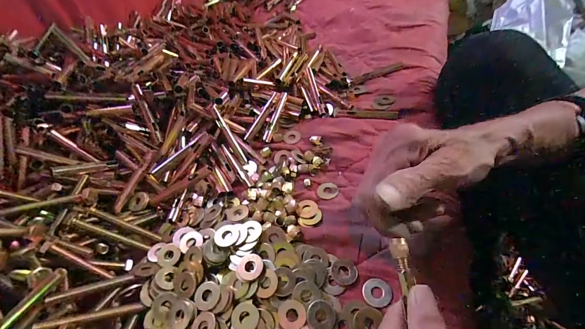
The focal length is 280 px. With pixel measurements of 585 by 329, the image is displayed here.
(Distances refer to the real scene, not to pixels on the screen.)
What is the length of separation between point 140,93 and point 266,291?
11.63 inches

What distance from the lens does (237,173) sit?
358 millimetres

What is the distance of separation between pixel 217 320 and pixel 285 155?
202 millimetres

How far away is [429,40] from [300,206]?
0.390m

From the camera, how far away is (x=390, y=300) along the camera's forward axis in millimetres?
247

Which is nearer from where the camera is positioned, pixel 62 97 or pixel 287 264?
pixel 287 264

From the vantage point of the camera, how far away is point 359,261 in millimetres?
273

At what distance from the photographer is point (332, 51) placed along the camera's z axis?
0.504 metres

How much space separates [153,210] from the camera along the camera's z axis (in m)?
0.343

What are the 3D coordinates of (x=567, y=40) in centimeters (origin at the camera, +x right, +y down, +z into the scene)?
(71.5, -32.2, 73.3)

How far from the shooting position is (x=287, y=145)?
378mm

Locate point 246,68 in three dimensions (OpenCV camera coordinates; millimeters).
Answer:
(-72, -152, 447)

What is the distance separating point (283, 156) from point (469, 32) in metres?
0.734

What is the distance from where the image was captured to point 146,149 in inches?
14.53

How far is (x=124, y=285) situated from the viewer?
27.1 cm

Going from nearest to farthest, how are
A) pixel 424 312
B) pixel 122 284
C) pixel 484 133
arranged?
pixel 424 312 < pixel 484 133 < pixel 122 284

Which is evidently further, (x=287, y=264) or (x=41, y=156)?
(x=41, y=156)

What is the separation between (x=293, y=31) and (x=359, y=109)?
26.6 centimetres

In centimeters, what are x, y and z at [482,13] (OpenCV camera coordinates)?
(97.1, -77.4, 144.4)

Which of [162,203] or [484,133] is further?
[162,203]

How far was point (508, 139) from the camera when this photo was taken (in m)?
0.229

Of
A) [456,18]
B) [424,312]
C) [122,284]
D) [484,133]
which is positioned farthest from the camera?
[456,18]

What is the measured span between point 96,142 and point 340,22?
473mm
